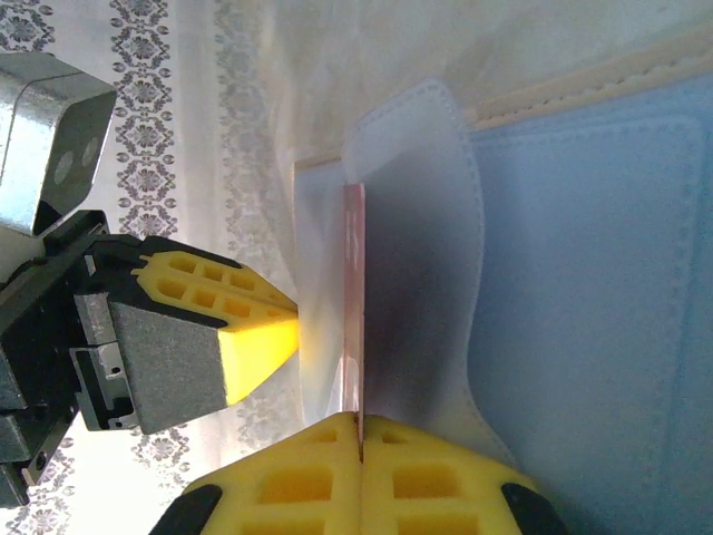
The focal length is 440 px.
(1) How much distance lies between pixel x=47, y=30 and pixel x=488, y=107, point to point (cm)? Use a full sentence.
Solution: A string stretched from pixel x=47, y=30 to pixel x=488, y=107 would measure 67 cm.
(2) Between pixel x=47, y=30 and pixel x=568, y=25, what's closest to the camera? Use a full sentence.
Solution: Of pixel x=47, y=30 and pixel x=568, y=25, nearest the camera position is pixel x=568, y=25.
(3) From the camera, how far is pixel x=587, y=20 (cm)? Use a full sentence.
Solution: In camera coordinates, pixel x=587, y=20 has a depth of 6 cm.
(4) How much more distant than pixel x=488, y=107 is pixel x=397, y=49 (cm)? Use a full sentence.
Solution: From the viewpoint, pixel x=397, y=49 is farther than pixel x=488, y=107 by approximately 3 cm.
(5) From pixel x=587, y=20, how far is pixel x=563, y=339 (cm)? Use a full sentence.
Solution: The actual distance between pixel x=587, y=20 and pixel x=563, y=339 is close to 5 cm.
